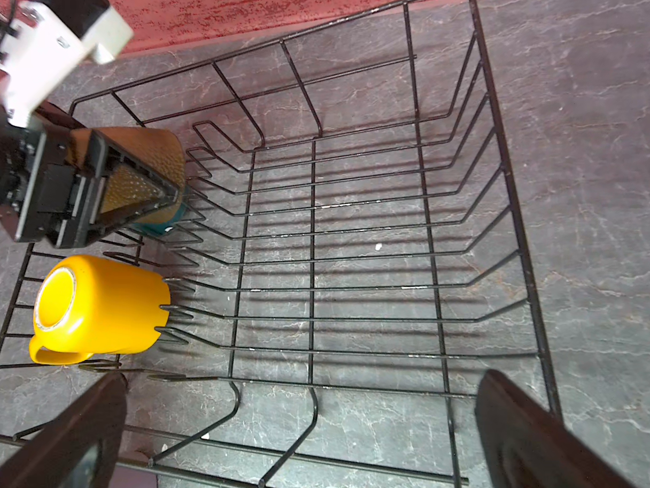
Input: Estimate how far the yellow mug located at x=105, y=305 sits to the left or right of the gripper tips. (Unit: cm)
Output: 17 to the left
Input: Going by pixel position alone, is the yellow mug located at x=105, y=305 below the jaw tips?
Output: no
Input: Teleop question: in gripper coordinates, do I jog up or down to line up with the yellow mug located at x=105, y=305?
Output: down
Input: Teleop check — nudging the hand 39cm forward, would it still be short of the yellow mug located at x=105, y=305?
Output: no
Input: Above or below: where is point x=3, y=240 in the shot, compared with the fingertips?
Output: above
